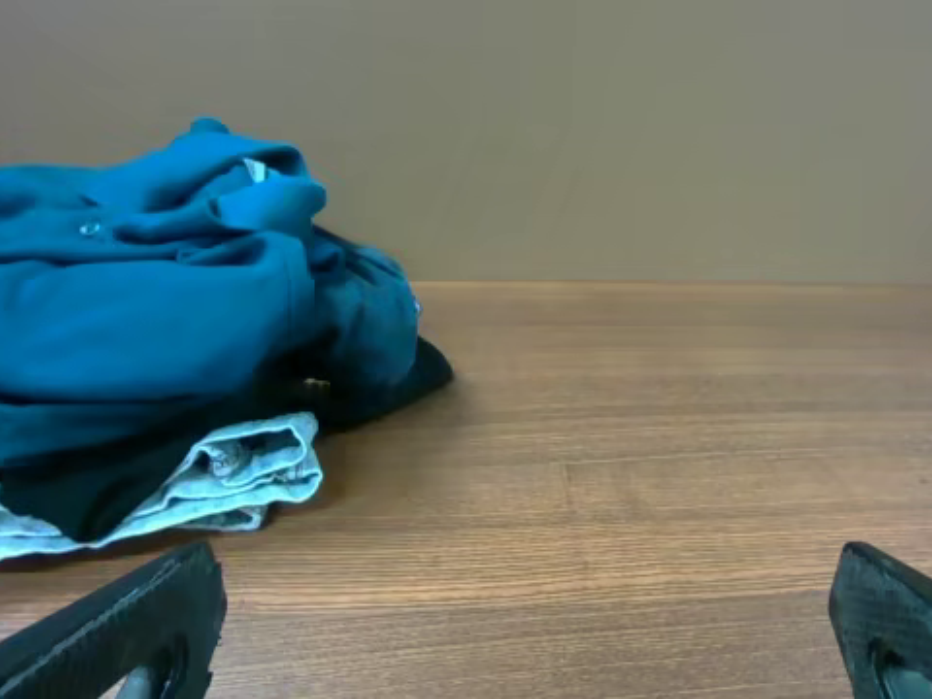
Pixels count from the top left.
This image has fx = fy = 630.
Is the garment at [249, 468] positioned less than 130 millimetres from the arm's fingertips? Write 1 for yes and 0 for no. 0
